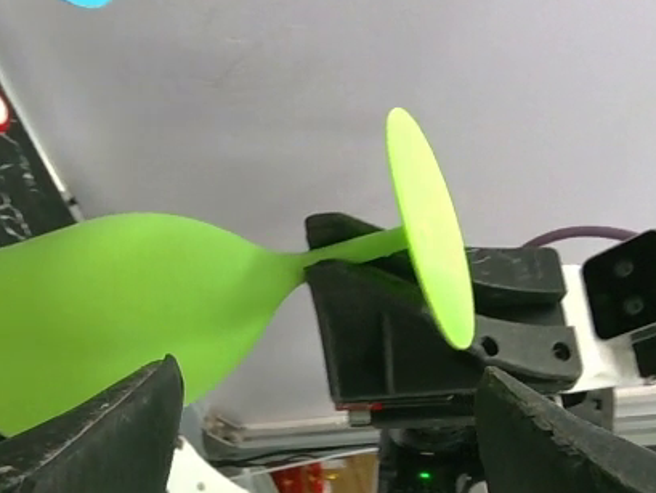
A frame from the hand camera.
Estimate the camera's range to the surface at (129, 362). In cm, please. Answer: That's 20.6 cm.
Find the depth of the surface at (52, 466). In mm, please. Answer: The depth is 81 mm.
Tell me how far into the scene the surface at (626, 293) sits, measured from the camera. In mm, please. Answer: The surface at (626, 293) sits about 269 mm away.
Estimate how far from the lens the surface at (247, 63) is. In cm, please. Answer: The camera is 56.6 cm from the surface at (247, 63).
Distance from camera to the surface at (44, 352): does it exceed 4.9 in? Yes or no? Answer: yes
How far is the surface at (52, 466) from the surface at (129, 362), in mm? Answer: Best guess: 129 mm.
